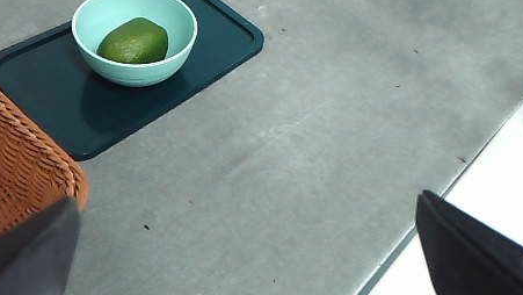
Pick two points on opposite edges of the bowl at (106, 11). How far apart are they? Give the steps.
True span ≈ 11.5 cm
Edges: (74, 36), (195, 36)
Span in the image = 195 - 74 = 121 px
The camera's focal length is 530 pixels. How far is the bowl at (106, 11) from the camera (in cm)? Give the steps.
Depth = focal length · true span / span in the image = 530 · 11.5 / 121 = 50.4 cm
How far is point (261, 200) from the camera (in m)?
0.47
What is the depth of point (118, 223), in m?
0.43
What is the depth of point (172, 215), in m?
0.44
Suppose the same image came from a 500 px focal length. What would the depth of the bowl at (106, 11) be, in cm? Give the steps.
Depth = focal length · true span / span in the image = 500 · 11.5 / 121 = 47.5 cm
